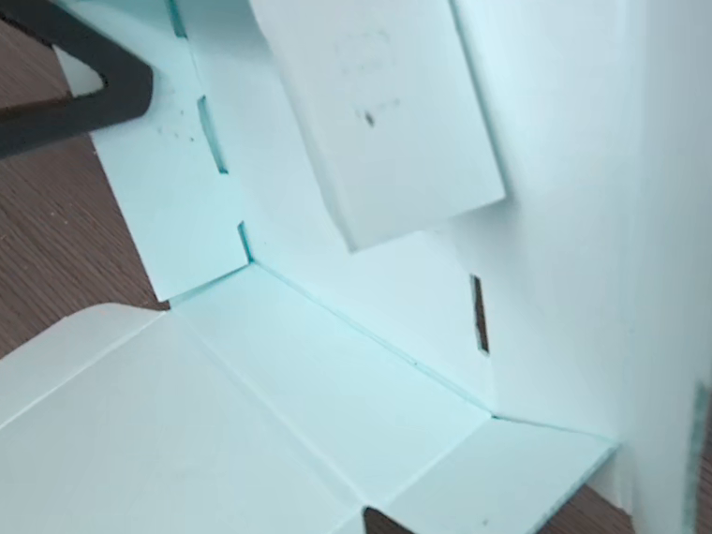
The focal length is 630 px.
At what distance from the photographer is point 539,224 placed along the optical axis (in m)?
0.116

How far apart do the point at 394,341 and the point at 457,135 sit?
0.084m

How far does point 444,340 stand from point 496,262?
0.113 ft

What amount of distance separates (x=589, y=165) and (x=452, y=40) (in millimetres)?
31

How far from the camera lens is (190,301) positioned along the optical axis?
9.84 inches

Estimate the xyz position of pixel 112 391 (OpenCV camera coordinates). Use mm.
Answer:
(-81, 41, 219)

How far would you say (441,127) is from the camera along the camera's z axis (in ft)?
0.356

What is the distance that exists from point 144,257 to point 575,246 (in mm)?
181

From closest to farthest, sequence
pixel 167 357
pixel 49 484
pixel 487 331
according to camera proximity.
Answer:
1. pixel 487 331
2. pixel 49 484
3. pixel 167 357

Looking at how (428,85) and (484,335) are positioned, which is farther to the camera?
(484,335)

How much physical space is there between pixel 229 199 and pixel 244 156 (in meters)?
0.025

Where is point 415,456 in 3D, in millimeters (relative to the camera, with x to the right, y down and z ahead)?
(15, 44, 150)

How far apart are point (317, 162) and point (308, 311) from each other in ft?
0.403

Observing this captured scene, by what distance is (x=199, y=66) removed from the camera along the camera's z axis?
0.762ft

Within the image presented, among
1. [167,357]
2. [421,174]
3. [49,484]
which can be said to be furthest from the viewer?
[167,357]

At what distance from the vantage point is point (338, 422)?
0.557 feet

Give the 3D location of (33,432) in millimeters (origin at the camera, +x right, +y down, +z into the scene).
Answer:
(-106, 53, 215)

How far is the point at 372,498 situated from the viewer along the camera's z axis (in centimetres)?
14.5

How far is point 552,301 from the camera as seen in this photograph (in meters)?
0.121

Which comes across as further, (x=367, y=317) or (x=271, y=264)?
(x=271, y=264)

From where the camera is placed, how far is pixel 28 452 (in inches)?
8.15

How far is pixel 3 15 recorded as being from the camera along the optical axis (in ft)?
0.657

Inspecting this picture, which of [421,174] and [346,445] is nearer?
[421,174]
